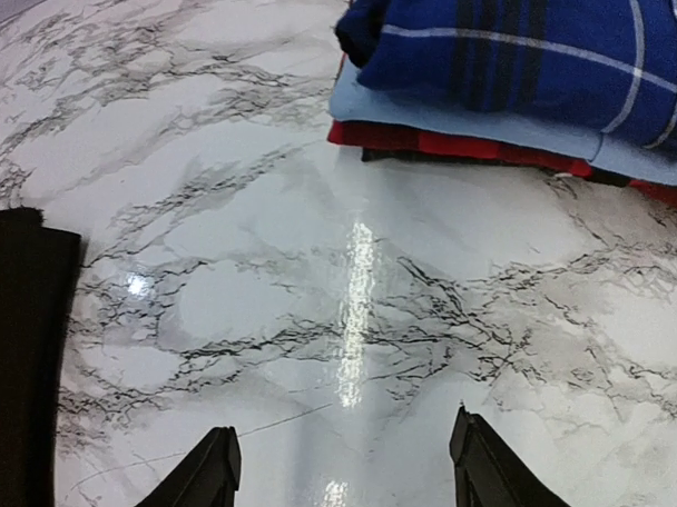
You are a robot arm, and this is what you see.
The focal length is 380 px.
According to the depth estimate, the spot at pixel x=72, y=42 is 28.5 centimeters from the camera.
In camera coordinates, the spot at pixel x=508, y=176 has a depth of 19.8 centimeters.
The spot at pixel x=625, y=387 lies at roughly 15.9 centimeters from the camera.
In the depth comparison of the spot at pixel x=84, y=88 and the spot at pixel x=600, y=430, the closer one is the spot at pixel x=600, y=430.
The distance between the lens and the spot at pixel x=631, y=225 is 18.2 centimeters.
